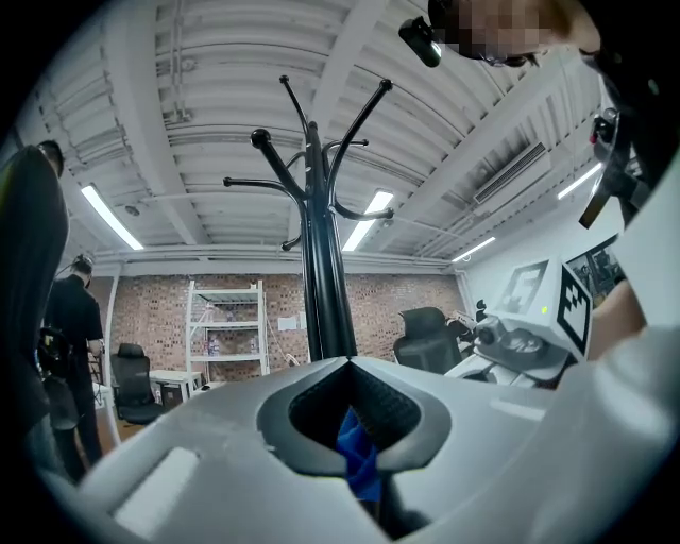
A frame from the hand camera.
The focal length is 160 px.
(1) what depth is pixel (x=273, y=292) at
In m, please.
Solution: 2.63
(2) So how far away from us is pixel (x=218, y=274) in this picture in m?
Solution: 2.33
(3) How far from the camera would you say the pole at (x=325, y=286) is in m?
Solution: 0.17
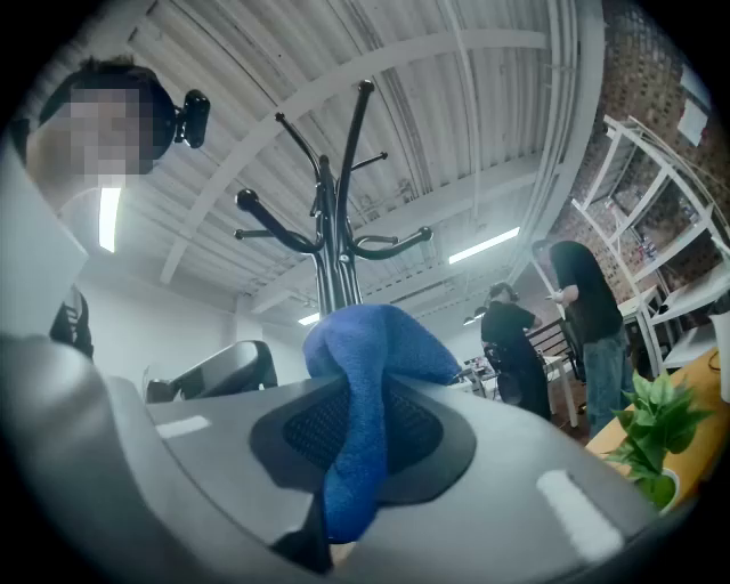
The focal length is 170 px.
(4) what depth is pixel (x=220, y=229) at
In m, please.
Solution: 1.67
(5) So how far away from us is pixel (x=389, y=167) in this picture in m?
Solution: 1.57
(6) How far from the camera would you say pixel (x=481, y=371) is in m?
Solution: 2.17
